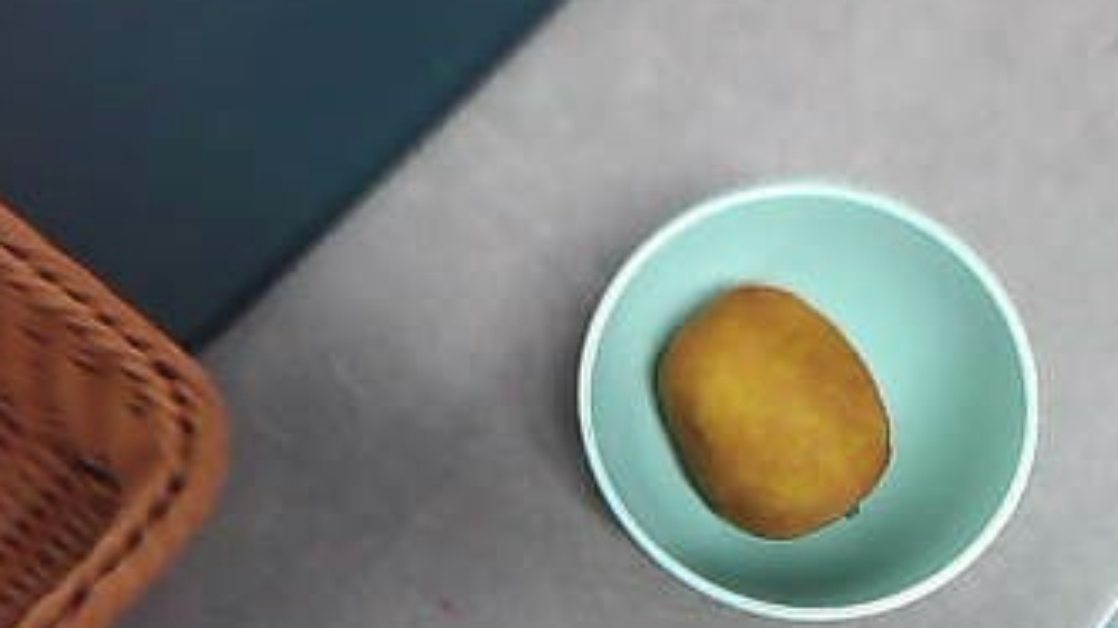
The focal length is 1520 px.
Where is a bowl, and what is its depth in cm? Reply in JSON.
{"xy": [914, 297], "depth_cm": 43.2}
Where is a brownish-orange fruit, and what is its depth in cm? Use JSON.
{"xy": [763, 391], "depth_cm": 40.6}
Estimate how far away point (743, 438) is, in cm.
40.3
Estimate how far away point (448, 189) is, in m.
0.466
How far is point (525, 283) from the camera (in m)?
0.459
